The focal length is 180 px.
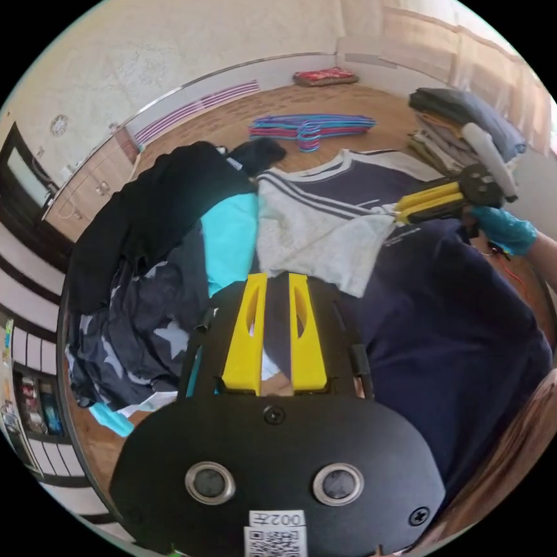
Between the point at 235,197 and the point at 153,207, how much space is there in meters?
0.22

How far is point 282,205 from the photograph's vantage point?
0.35 meters

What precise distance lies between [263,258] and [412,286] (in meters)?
0.24

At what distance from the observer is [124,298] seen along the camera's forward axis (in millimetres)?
253

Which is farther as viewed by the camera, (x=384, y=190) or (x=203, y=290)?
(x=384, y=190)

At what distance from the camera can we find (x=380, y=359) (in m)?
0.20

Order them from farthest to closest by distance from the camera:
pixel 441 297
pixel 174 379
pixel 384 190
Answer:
pixel 384 190 → pixel 174 379 → pixel 441 297

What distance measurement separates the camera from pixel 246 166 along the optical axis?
442 millimetres

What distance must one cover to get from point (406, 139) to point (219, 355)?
89.8 cm

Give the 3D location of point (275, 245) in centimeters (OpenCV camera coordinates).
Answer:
(-0.5, -5.4, 28.7)

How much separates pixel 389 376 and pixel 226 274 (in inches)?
10.41

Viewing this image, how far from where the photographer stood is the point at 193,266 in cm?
25.9

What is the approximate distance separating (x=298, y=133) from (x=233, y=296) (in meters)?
0.58

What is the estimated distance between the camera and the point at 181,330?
238 mm

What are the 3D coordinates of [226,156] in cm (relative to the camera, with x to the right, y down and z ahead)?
(-13.4, -30.9, 38.9)

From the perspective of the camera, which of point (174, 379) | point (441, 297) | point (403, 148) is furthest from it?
point (403, 148)

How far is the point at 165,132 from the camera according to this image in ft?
3.95

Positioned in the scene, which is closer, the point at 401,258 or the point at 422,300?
the point at 422,300

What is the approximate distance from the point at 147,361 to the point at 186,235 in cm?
23.5

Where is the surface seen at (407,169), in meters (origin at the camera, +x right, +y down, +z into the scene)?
(0.359, -0.300, 0.367)

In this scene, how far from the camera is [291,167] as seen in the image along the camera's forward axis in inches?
18.23

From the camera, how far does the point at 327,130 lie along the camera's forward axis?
1.642 feet
